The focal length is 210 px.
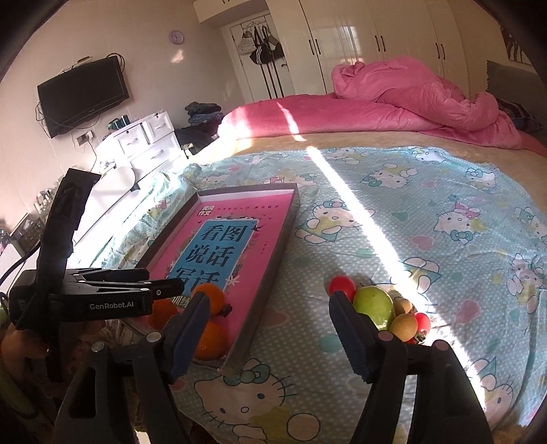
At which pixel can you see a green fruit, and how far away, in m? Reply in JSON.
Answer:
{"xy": [373, 306], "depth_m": 0.167}

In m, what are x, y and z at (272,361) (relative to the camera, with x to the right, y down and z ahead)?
(0.002, 0.119, 0.178)

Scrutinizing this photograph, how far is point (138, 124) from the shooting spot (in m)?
1.115

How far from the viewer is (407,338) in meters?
0.136

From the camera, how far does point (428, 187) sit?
30.5cm

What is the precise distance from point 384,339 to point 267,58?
137.54 inches

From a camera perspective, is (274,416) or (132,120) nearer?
(274,416)

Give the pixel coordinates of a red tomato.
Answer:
(342, 287)

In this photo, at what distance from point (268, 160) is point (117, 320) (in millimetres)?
496

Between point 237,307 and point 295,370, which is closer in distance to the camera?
point 295,370

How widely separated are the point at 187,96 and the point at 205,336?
8.345 feet

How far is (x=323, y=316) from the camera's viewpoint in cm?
20.4

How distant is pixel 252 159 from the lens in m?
0.565

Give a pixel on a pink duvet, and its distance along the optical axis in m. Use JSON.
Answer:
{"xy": [393, 102], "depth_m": 0.567}

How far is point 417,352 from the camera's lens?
0.209 feet

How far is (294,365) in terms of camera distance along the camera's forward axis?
0.561 feet

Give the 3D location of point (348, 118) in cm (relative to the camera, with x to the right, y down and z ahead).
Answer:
(27.4, -42.8, 62.0)

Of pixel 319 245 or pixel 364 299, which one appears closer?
pixel 364 299

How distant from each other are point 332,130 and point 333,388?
0.748 meters

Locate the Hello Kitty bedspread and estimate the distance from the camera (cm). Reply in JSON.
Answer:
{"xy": [427, 222], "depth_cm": 25.0}

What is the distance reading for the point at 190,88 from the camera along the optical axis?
182.7cm

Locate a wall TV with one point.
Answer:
(82, 92)
